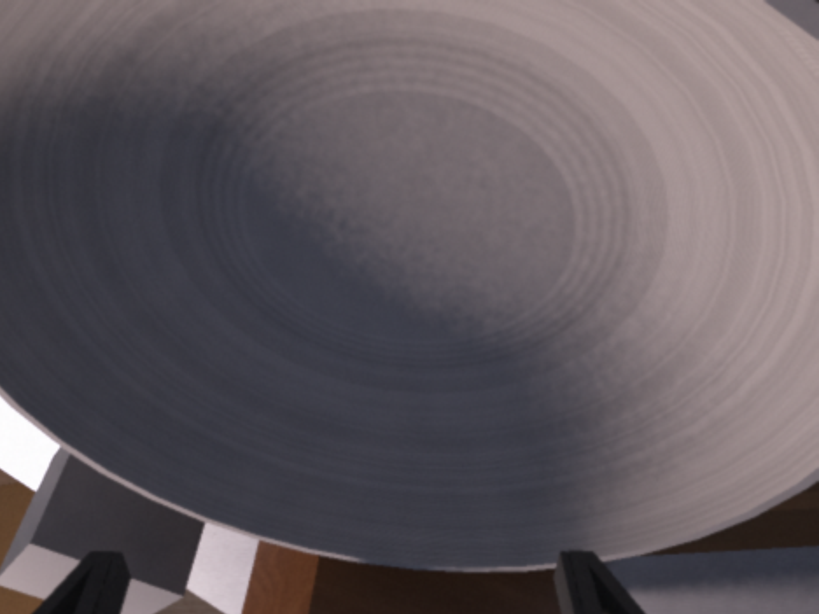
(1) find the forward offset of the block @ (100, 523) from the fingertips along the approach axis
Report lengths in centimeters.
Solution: 8.1 cm.
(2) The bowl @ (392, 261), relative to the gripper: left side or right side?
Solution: Right.
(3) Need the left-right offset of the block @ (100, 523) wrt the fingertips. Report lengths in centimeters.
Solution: 8.8 cm left.
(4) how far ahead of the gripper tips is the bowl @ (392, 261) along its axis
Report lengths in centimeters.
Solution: 8.1 cm.
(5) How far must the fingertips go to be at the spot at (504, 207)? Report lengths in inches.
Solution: 3.5 in.
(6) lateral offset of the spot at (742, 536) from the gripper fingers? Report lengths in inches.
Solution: 5.8 in right.
